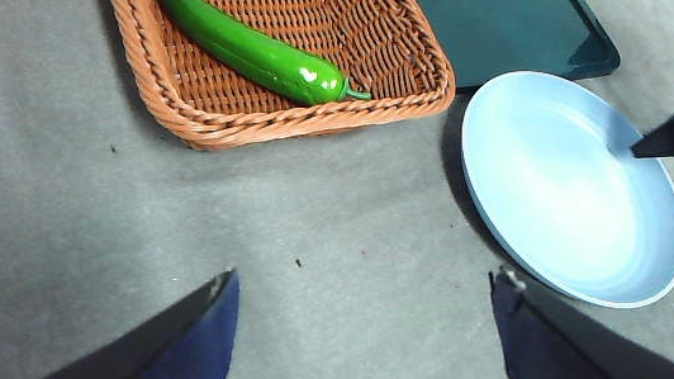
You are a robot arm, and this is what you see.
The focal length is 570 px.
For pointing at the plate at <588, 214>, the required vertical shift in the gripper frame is down.
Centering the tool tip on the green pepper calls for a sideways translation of 1.7in left.
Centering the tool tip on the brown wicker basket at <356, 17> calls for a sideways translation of 0.3in left.
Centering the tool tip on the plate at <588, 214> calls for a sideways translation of 6.8in right.
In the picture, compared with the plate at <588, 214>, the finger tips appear lower.
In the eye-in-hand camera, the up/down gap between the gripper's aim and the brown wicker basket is 1.2in up.
